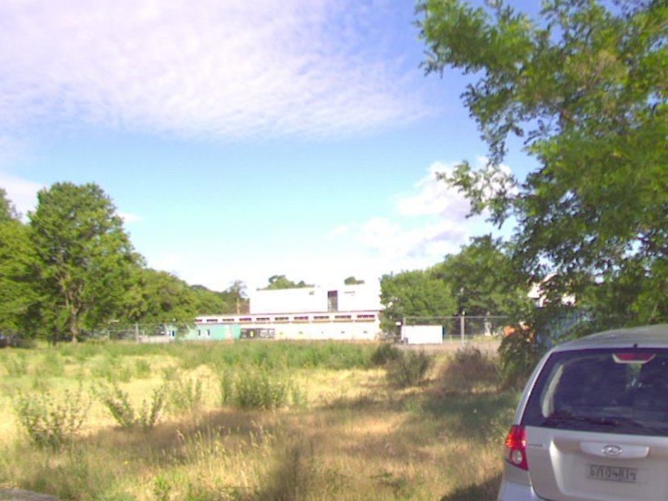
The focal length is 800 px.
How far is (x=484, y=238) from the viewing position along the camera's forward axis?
403 inches

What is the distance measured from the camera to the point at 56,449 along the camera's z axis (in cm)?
1019

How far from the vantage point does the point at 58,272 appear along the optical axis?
2193 inches

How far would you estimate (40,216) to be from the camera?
55411mm

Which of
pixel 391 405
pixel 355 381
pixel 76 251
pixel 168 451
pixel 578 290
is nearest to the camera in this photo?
pixel 578 290

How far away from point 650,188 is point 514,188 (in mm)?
4614

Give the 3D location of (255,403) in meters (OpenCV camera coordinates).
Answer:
(-1.32, 2.57, 13.78)

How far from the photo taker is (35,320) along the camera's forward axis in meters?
56.4

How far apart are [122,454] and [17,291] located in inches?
2030

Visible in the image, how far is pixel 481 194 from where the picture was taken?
11.5m

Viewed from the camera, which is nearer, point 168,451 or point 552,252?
point 552,252

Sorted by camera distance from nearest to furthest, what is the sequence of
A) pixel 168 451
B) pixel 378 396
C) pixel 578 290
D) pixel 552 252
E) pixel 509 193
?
pixel 578 290 → pixel 552 252 → pixel 168 451 → pixel 509 193 → pixel 378 396

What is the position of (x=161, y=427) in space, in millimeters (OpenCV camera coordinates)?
(-2577, 2599, 12270)

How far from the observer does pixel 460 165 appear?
11.2m

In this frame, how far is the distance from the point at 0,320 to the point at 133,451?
5604 centimetres

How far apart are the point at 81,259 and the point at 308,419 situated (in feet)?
150

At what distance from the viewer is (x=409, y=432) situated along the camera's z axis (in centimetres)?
1019

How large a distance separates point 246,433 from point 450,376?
9.26 meters

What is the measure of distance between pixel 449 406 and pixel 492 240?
4471mm

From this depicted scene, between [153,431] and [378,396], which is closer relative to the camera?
[153,431]

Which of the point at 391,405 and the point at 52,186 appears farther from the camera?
the point at 52,186

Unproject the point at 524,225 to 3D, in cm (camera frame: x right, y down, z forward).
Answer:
(270, -35, 1105)

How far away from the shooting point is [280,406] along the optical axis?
549 inches
